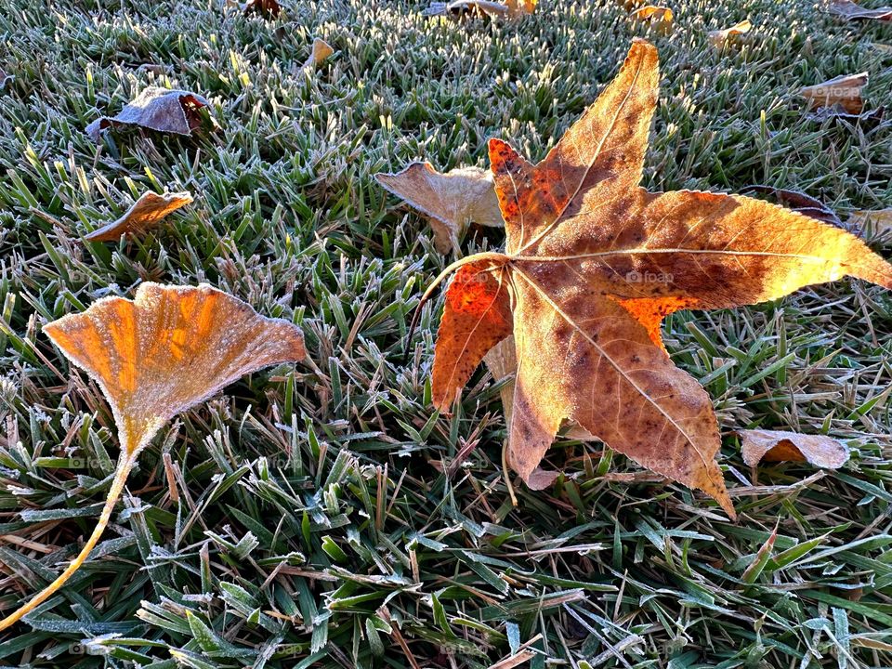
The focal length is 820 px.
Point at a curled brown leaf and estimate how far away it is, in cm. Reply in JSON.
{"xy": [155, 112], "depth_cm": 38.6}
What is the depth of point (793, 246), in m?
0.226
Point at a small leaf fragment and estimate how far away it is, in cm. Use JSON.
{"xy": [447, 199], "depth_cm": 34.6}
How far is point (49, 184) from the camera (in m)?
0.362
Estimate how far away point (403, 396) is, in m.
0.292
